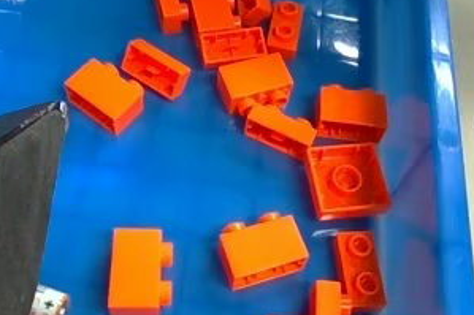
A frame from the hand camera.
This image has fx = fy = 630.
What does the orange studded plastic block @ (343, 173) measure across? (in millimetres) Just the number. 31
